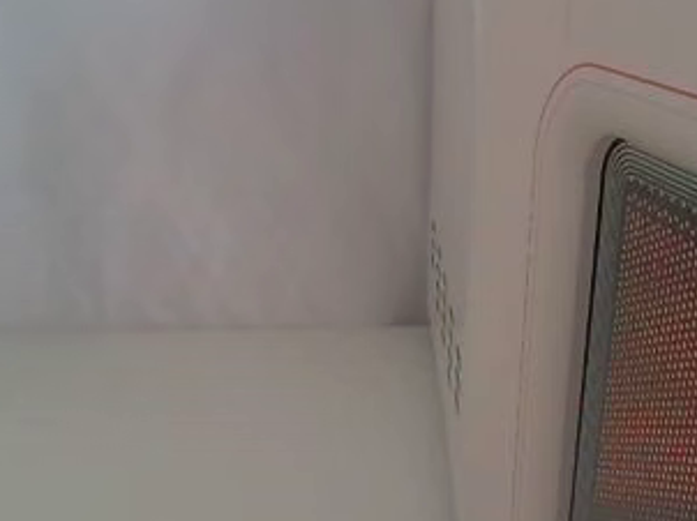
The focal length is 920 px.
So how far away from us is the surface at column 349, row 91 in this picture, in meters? 0.53
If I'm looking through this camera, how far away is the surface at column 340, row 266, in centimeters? 57
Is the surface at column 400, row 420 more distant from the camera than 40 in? no
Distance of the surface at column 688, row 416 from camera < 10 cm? no
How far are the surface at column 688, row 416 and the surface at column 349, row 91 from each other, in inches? 15
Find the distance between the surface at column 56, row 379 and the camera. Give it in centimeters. 52
